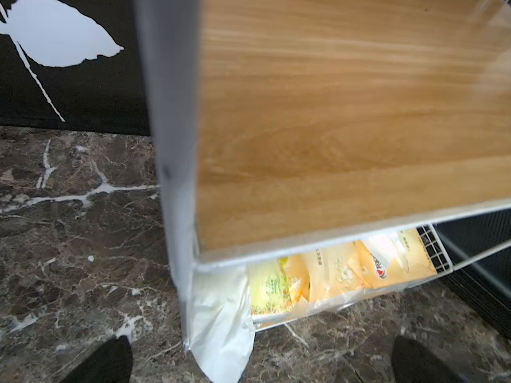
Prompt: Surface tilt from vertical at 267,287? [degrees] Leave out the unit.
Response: 80

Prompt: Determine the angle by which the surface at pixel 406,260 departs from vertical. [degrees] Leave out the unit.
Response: 77

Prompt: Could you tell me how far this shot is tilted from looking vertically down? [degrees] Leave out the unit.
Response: 35

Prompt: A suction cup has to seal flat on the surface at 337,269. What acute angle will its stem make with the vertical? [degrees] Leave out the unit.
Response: 12

